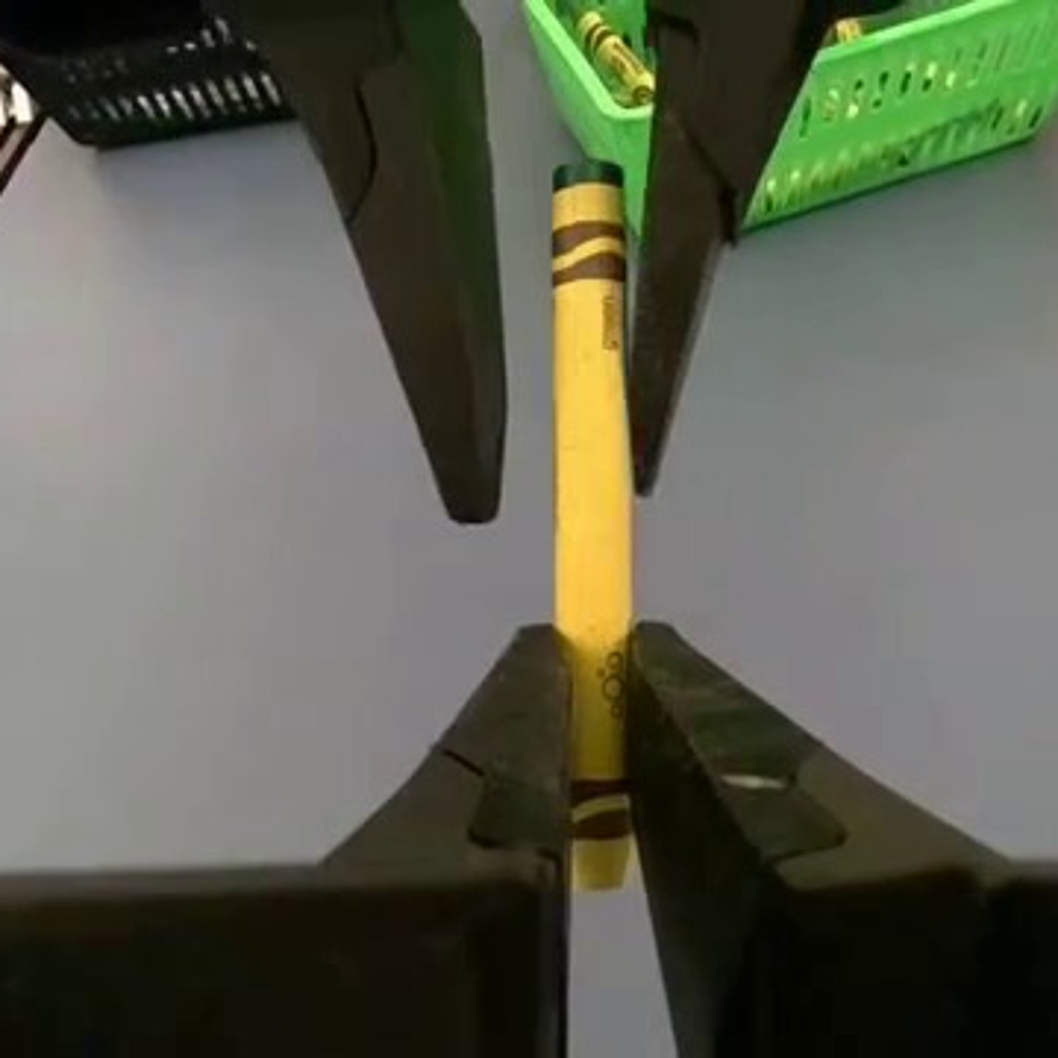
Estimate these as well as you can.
Operator: Distance from the green basket at (938, 89) to the yellow crayon at (595, 501)?
Robot: 21.3cm.
Operator: the green basket at (938, 89) vs the yellow crayon at (595, 501), which is further away
Robot: The green basket.
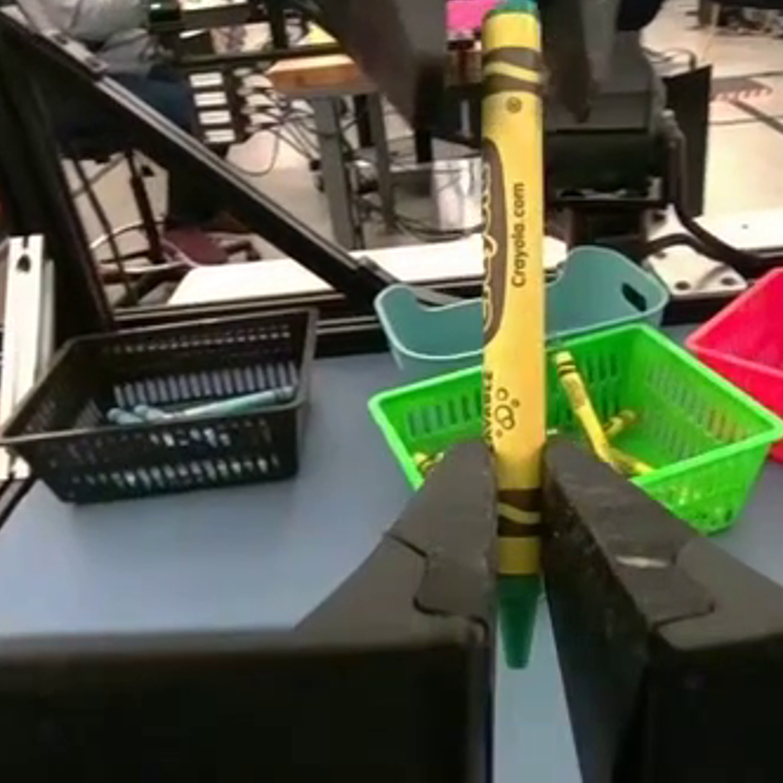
Operator: Distance from the yellow crayon at (515, 409) to the green basket at (696, 468)?
Robot: 22.1cm.
Operator: the green basket at (696, 468) vs the yellow crayon at (515, 409), which is further away
Robot: The green basket.
